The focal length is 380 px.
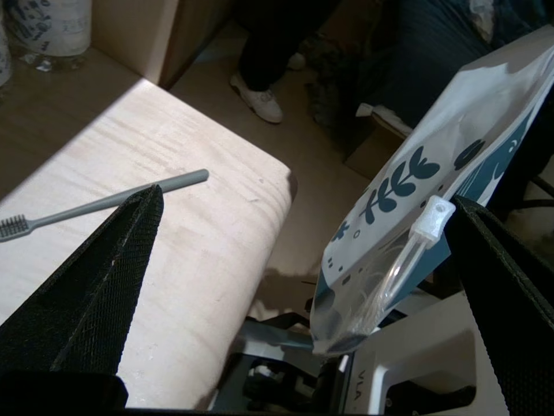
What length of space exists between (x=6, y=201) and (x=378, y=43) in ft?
4.683

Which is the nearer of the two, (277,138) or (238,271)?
(238,271)

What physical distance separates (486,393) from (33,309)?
0.945 ft

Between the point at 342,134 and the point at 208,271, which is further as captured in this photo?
the point at 342,134

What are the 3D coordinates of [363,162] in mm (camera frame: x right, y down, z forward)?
(376, -198, 1640)

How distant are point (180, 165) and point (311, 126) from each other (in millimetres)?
1422

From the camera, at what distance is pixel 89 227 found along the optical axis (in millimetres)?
293

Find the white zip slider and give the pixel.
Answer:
(433,214)

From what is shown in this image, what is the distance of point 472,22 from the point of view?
1.258 meters

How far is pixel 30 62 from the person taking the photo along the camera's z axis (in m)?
0.346

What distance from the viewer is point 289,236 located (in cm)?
135.7

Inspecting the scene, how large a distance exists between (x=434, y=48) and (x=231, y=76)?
0.819 meters

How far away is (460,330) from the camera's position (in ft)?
1.029

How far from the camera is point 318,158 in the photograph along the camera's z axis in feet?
5.392

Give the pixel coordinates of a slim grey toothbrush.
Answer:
(95,203)

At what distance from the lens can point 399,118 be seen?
1.404m

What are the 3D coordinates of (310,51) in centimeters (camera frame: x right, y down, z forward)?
(16.2, -77.2, 186.1)

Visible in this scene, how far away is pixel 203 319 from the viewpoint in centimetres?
29.4

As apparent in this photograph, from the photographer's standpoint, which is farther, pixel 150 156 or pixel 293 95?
pixel 293 95
